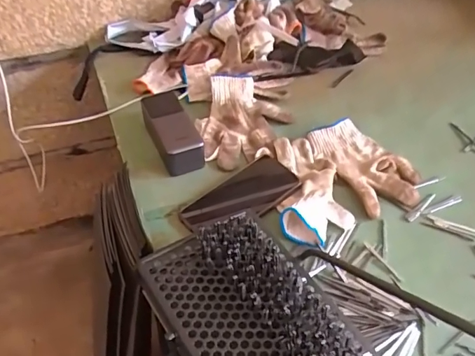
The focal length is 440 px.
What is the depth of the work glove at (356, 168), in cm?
64.0
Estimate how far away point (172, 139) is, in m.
0.618
